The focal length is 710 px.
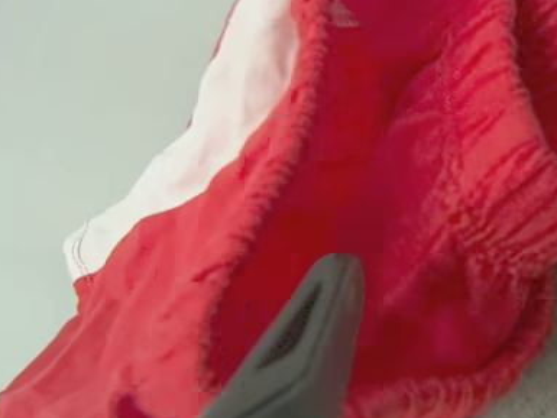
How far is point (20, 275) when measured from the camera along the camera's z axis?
2.051 ft

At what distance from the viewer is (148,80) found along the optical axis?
53.4 cm

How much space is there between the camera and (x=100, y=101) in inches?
21.32

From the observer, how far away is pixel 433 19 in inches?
4.98

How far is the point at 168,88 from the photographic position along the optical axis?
0.540 meters

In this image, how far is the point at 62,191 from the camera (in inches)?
22.94

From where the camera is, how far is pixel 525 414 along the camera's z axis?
116mm

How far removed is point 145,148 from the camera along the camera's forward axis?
0.565m
